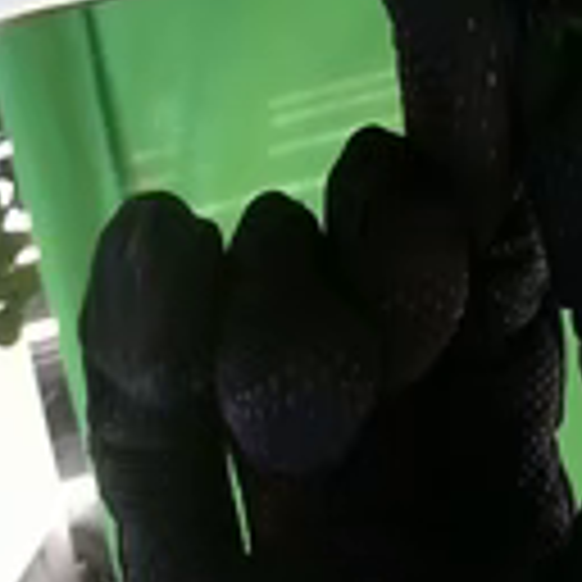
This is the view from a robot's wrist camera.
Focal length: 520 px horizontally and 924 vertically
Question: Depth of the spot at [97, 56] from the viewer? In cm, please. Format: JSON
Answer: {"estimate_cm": 131.7}

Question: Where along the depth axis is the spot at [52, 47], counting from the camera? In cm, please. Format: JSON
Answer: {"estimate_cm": 132.0}

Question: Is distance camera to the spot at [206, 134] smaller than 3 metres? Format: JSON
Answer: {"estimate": true}

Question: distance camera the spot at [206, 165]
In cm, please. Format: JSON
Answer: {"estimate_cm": 131.6}

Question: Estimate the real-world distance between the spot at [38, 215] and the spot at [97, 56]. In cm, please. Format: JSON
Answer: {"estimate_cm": 27.1}

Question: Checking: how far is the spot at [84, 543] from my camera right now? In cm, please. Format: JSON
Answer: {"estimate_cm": 416.6}

